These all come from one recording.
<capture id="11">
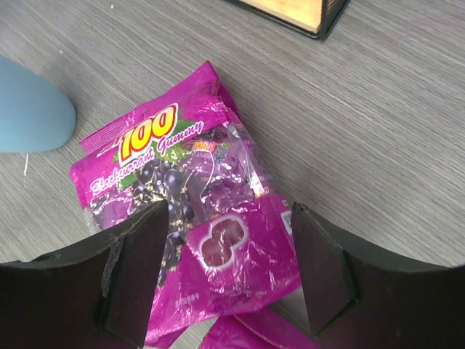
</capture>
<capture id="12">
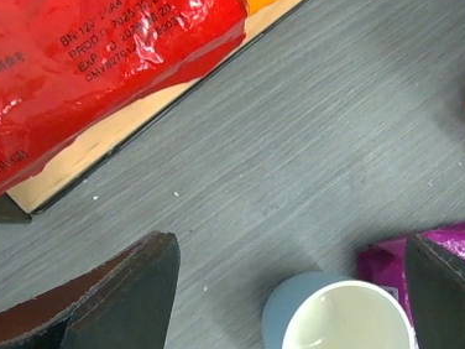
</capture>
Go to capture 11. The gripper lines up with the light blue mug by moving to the left.
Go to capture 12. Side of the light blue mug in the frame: right.
